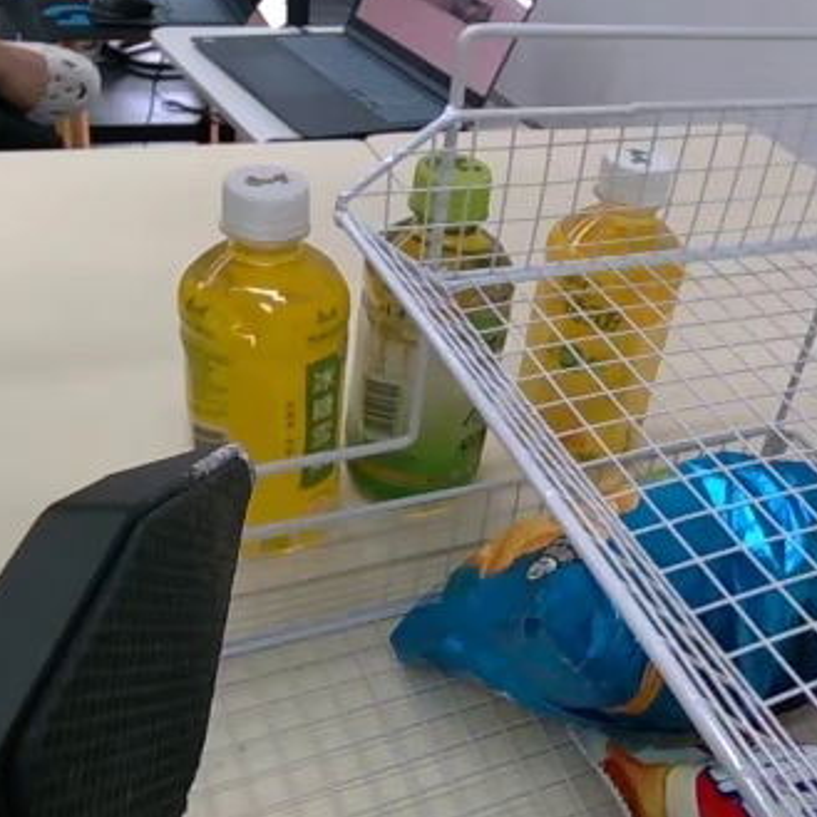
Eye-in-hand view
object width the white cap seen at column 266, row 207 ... 3.1 cm
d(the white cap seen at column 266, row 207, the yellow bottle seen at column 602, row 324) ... 15.1 cm
